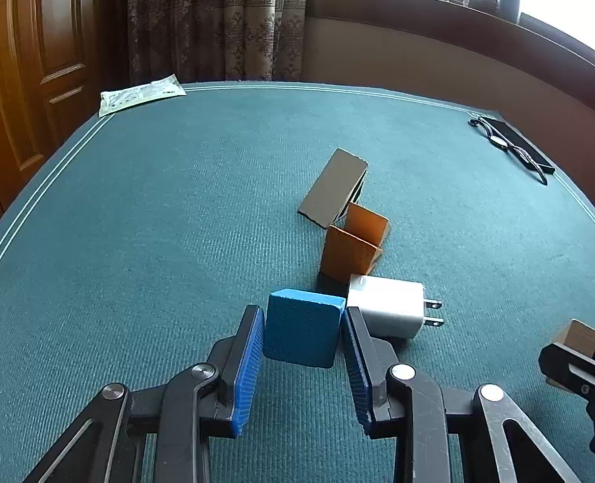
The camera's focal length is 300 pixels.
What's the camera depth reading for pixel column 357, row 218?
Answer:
203 millimetres.
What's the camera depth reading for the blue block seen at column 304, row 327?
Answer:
115 millimetres.
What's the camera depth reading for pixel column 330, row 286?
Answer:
183 millimetres.
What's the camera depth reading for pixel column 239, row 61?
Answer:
763 millimetres.
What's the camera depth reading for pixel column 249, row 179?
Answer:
256 millimetres.
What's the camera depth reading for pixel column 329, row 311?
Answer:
113 millimetres.
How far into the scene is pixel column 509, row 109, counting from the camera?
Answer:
571 millimetres.
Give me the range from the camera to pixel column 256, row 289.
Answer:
178 millimetres.
